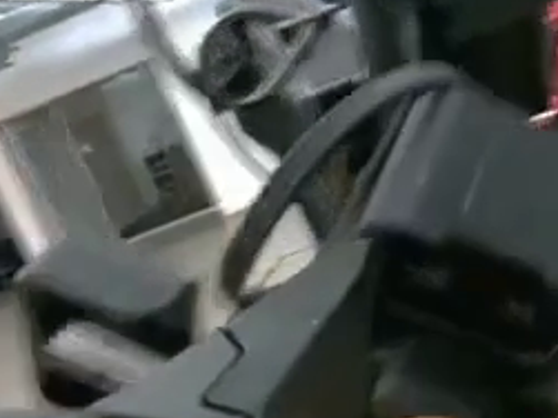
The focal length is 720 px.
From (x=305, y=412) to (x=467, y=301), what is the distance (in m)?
0.067

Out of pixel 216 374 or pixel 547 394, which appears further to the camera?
pixel 547 394

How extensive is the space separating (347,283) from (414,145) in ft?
0.144

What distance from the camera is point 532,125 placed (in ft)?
0.409

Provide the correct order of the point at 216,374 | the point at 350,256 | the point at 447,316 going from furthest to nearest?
the point at 447,316 → the point at 350,256 → the point at 216,374

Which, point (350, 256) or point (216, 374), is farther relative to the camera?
point (350, 256)

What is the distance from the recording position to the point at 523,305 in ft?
0.409

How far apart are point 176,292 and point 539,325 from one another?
0.277 ft

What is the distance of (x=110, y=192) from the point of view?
5397 millimetres

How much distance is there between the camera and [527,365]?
0.144 metres

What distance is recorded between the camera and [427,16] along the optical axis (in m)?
0.175

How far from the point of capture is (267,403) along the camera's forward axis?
0.063 metres

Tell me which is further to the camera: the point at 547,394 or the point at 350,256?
the point at 547,394

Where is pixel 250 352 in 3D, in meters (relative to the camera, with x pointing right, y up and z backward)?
(-0.002, -0.014, -0.073)

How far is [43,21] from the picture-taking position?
5.285 meters

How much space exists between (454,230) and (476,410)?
0.162 ft

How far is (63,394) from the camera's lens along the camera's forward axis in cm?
18.5

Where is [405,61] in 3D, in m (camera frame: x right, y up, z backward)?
(0.033, 0.038, -0.182)

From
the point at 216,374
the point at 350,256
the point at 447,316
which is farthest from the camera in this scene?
the point at 447,316

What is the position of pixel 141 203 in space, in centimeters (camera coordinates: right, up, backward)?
(-93.7, 5.2, -539.3)

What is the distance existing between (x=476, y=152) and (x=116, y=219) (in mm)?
5417

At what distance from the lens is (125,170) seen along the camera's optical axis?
17.643ft
